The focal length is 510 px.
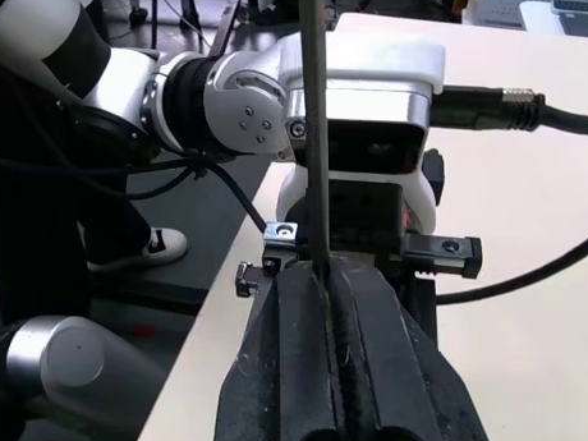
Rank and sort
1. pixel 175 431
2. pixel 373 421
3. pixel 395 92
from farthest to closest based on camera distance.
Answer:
pixel 175 431, pixel 395 92, pixel 373 421

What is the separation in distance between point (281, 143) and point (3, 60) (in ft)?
0.579

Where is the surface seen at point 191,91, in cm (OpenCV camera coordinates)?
(-6.4, -8.0, 31.2)

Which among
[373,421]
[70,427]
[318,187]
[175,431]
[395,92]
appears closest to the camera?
[373,421]

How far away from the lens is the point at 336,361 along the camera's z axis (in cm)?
7.0

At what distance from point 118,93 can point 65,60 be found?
3.8cm

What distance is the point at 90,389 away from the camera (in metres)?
0.423

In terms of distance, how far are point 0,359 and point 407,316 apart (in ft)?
1.435

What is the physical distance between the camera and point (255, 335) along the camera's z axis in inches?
2.87

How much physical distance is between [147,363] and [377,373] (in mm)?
467

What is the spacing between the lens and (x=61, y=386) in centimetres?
40.7

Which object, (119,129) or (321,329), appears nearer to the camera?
(321,329)

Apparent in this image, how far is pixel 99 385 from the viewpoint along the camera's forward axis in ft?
1.409

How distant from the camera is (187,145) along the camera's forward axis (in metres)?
0.338

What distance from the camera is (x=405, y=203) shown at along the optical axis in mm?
192

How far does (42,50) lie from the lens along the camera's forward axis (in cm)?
29.1

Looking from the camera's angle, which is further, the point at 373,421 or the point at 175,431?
the point at 175,431

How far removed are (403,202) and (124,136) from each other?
0.706 feet

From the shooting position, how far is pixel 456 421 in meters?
0.061

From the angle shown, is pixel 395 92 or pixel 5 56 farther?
pixel 5 56

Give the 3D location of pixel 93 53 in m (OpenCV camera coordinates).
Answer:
(-0.129, -0.108, 0.318)

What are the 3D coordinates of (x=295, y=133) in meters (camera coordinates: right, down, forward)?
(0.001, -0.030, 0.175)
